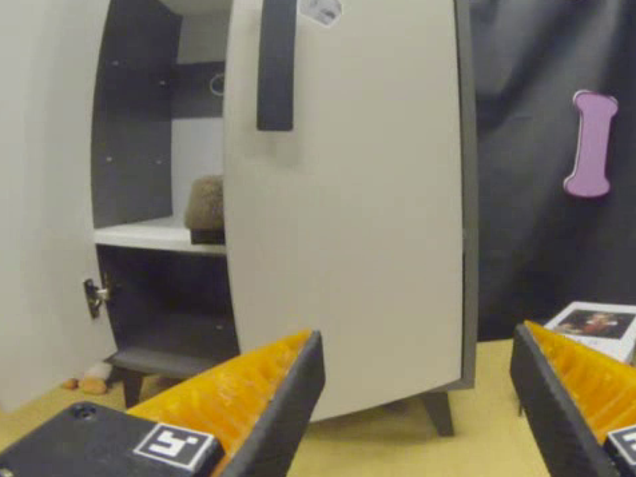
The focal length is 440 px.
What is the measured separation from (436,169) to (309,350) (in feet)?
1.135

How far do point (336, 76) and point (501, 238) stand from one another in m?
0.731

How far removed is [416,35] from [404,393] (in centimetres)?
47.6

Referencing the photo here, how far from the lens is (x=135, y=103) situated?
63.2 centimetres

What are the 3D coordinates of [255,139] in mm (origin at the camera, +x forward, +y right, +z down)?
(396, -62, -104)

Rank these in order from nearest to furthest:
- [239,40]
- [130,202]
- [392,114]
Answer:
[239,40], [392,114], [130,202]

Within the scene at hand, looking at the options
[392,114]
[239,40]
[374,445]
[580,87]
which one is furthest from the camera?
[580,87]

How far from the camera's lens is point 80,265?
0.517m

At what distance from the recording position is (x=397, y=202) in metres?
0.440

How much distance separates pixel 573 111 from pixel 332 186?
79.8 cm

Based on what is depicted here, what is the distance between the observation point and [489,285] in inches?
39.04

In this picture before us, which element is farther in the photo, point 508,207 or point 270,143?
point 508,207

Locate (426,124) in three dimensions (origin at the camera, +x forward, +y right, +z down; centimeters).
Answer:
(42.9, 11.5, -13.7)

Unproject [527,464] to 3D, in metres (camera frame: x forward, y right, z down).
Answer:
(0.440, 0.243, 0.355)

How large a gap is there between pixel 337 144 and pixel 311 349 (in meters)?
0.306

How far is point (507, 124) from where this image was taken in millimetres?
907

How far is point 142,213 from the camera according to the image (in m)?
0.690

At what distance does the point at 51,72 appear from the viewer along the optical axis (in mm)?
412

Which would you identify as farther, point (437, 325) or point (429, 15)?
point (437, 325)

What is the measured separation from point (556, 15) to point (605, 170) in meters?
0.481

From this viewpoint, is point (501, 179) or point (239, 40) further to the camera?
point (501, 179)

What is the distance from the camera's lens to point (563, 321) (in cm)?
67.8

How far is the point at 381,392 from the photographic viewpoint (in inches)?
18.90
